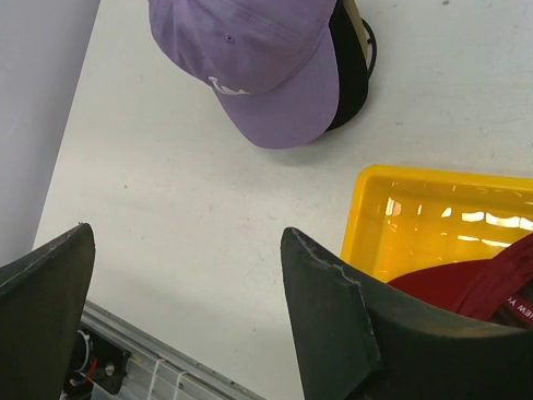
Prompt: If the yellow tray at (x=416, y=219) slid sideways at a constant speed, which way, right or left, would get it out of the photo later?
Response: Left.

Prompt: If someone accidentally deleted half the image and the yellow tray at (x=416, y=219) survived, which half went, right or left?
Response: Left.

